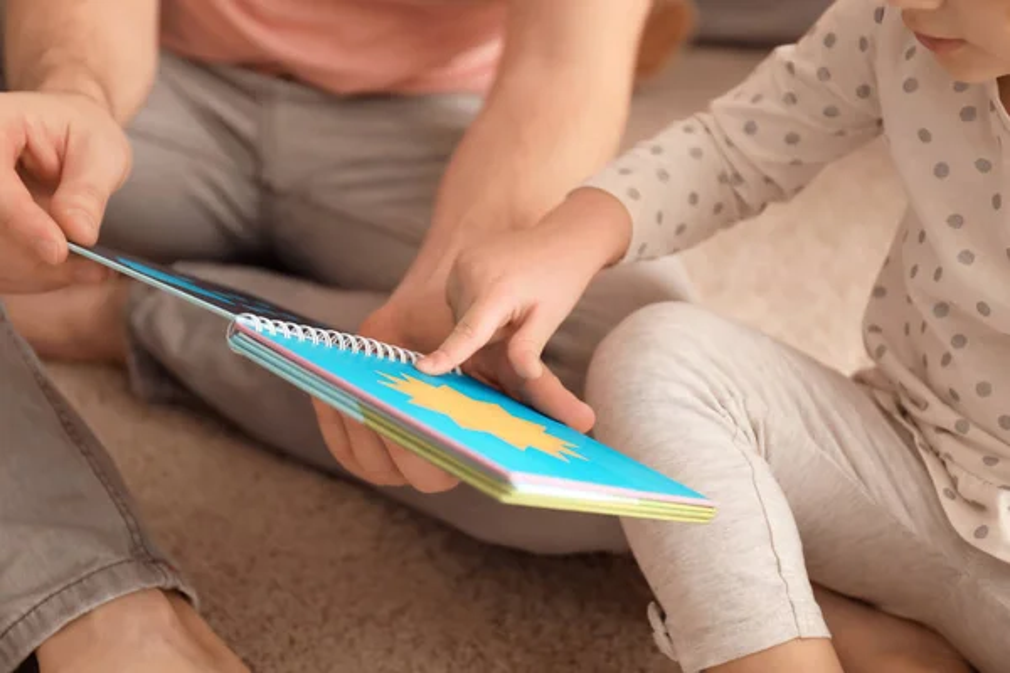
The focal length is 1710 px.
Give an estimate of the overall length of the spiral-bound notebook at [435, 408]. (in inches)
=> 13.7 inches
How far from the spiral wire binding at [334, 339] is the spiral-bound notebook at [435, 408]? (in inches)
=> 3.5 inches
